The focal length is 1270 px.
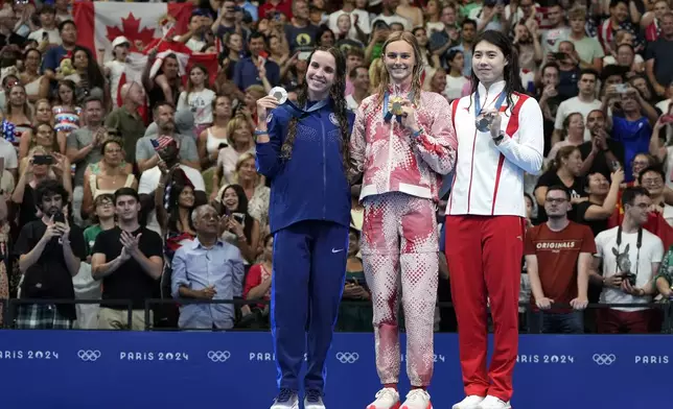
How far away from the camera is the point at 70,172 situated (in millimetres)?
11773

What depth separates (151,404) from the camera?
27.7 ft

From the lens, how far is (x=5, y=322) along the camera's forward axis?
8.98 m

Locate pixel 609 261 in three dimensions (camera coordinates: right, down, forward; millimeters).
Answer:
(2092, 436, 9711)

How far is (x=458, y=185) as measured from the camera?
22.6ft

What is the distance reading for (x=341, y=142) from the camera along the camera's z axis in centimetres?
698

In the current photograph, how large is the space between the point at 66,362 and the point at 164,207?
2.35m

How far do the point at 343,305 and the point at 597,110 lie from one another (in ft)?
14.2

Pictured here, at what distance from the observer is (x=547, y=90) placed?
41.8 ft

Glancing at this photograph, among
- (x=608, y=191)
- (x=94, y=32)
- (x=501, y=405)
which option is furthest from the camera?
(x=94, y=32)

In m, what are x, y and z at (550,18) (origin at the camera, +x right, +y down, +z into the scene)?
(2.49, -2.17, 14.77)

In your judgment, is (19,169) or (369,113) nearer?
(369,113)

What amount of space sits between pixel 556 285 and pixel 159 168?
3755 mm

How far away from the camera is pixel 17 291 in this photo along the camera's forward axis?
994cm

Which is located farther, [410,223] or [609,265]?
[609,265]

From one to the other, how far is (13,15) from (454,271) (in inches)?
359

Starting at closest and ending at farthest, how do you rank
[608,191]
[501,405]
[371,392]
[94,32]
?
[501,405], [371,392], [608,191], [94,32]

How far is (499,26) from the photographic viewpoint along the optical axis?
14781 millimetres

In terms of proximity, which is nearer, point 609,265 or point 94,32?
point 609,265

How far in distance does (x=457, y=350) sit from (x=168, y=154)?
3.55 metres

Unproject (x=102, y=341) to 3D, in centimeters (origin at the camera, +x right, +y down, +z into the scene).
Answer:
(-159, 94, 863)

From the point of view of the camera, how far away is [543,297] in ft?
29.9

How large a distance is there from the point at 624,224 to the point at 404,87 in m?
3.52
